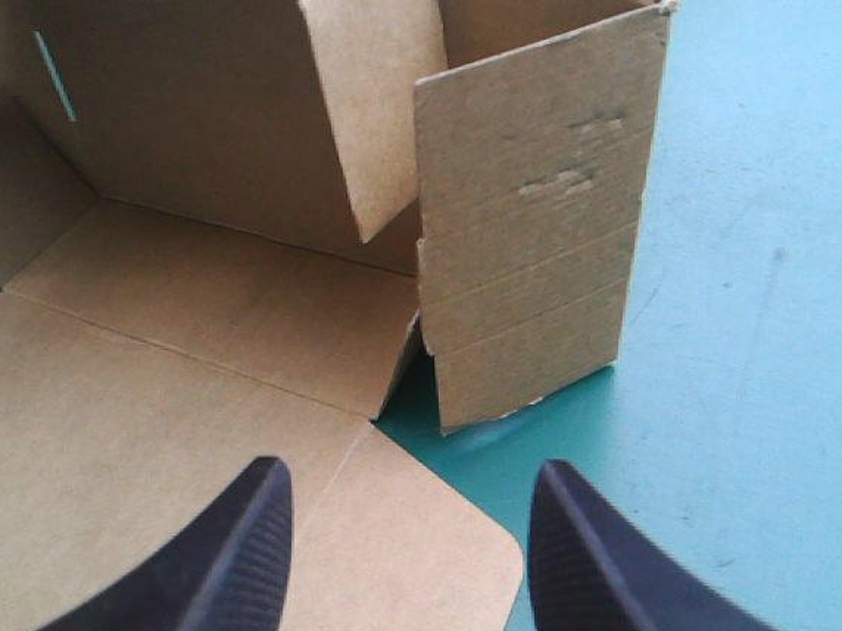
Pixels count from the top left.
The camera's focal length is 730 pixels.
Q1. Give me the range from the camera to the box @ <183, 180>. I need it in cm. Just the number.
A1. 44.0

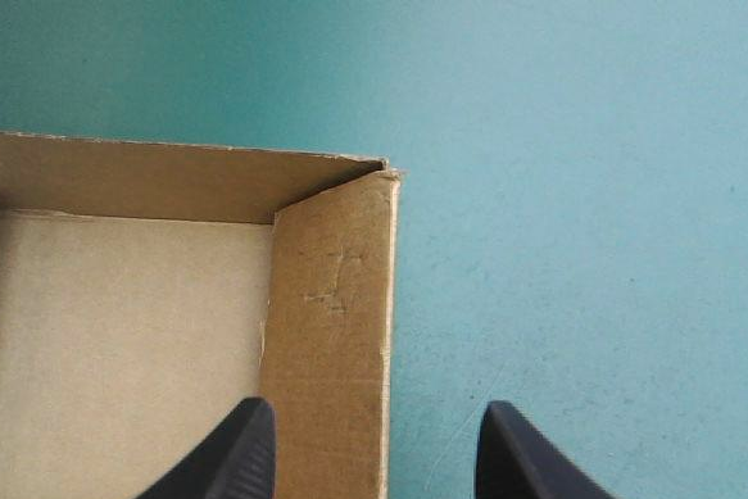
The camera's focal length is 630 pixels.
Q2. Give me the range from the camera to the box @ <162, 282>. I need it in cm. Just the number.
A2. 36.0

